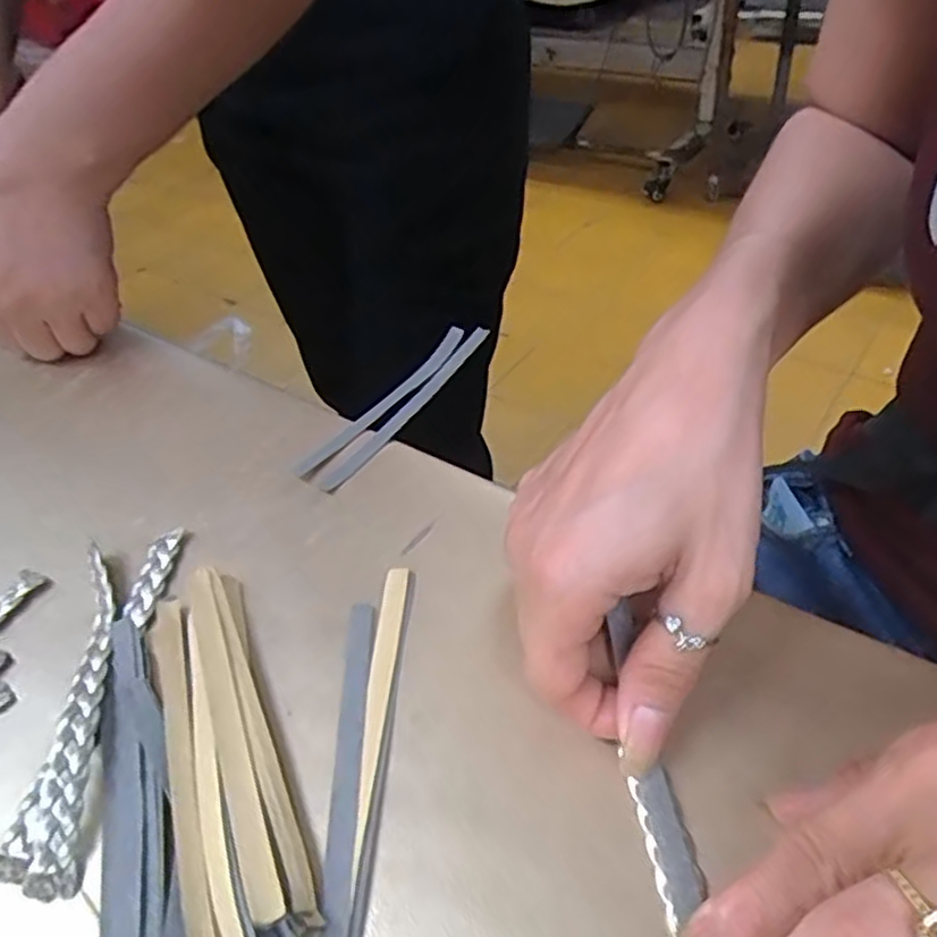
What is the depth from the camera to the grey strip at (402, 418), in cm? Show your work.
Edges: (322, 489), (489, 333)
True size across the line of sight: about 11.3 cm
Size in the image = sqrt((489 - 322)^2 + (489 - 333)^2) = 229 px
Focal length: about 760 px
Depth = focal length * true size / size in the image = 760 * 11.3 / 229 = 37.5 cm
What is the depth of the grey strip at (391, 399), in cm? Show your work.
Edges: (299, 477), (462, 332)
True size across the line of sight: about 10.9 cm
Size in the image = sqrt((462 - 299)^2 + (477 - 332)^2) = 218 px
Depth = focal length * true size / size in the image = 760 * 10.9 / 218 = 38.0 cm
